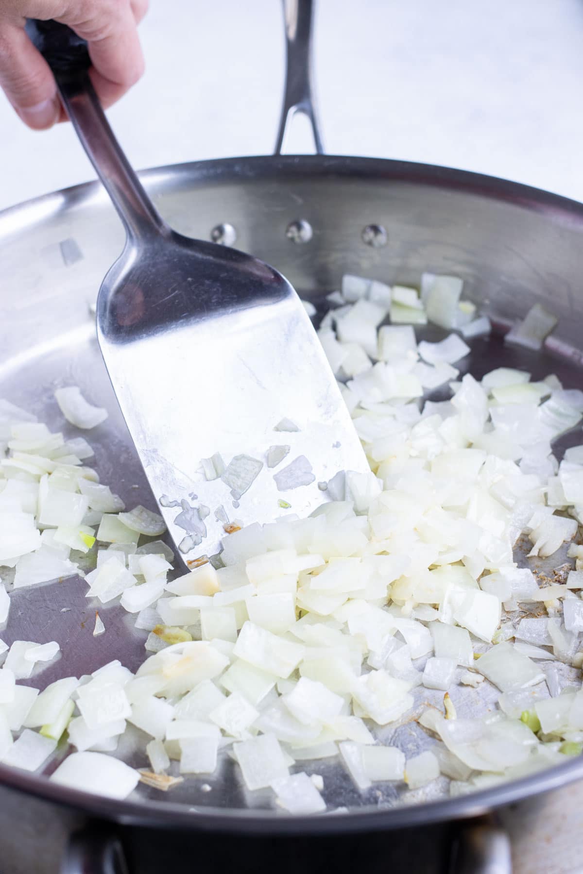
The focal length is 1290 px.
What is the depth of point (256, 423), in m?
0.447
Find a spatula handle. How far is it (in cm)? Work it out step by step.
Location: (96, 127)
Edge pixels: (43, 21), (148, 238)
Size in the image = √((148 − 43)² + (238 − 21)²) = 241 px
True size ≈ 9.0 cm
Depth = focal length × true size ÷ size in the image = 1290 × 9.0 ÷ 241 = 48.2 cm
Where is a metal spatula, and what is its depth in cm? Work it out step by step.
Location: (206, 354)
Edge pixels: (49, 22), (281, 511)
Size in the image = √((281 − 49)² + (511 − 22)²) = 541 px
True size ≈ 19.0 cm
Depth = focal length × true size ÷ size in the image = 1290 × 19.0 ÷ 541 = 45.3 cm
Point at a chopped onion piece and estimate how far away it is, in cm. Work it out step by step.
Location: (96, 774)
Edge pixels: (56, 769), (137, 781)
Size in the image = √((137 − 56)² + (781 − 769)²) = 82 px
True size ≈ 2.4 cm
Depth = focal length × true size ÷ size in the image = 1290 × 2.4 ÷ 82 = 37.8 cm
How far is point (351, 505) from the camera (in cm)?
43.0
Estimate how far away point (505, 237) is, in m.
0.508
